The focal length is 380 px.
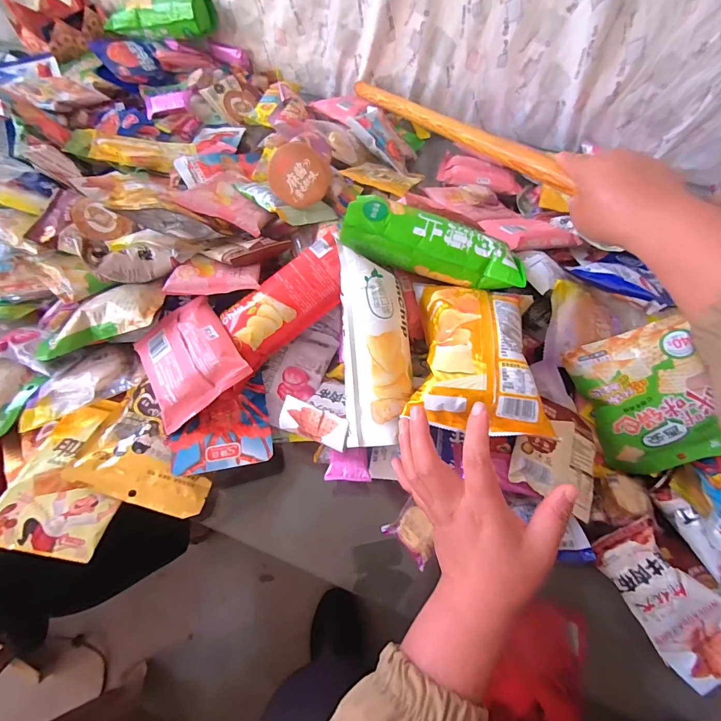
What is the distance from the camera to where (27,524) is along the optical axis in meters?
0.37

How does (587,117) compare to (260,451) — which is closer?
(260,451)

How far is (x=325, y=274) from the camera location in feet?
1.41

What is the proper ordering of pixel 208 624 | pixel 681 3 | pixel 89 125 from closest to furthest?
pixel 681 3 → pixel 89 125 → pixel 208 624

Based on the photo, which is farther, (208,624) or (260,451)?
(208,624)

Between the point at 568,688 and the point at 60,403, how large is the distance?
31.80 inches

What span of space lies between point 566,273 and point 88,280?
1.899ft

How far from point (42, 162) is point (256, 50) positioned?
50.6 cm

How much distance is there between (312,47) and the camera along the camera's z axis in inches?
28.09

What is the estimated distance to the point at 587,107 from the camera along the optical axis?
0.62 m

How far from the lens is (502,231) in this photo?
0.49m

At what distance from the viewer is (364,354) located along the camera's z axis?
14.75 inches

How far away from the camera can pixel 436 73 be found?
26.01 inches

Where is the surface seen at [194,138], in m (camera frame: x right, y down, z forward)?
(-0.317, -0.427, 0.714)

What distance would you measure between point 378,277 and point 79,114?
0.67m

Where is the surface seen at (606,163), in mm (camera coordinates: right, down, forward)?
(225, -181, 329)

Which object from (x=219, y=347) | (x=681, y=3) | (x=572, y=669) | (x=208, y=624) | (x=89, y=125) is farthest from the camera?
(x=208, y=624)

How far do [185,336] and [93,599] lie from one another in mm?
432

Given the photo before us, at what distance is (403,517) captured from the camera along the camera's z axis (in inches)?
15.50

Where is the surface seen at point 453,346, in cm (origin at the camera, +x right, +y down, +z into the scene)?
(8.9, -1.5, 35.7)

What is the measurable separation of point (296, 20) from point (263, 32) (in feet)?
0.27

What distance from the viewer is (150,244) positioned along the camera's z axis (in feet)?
1.48
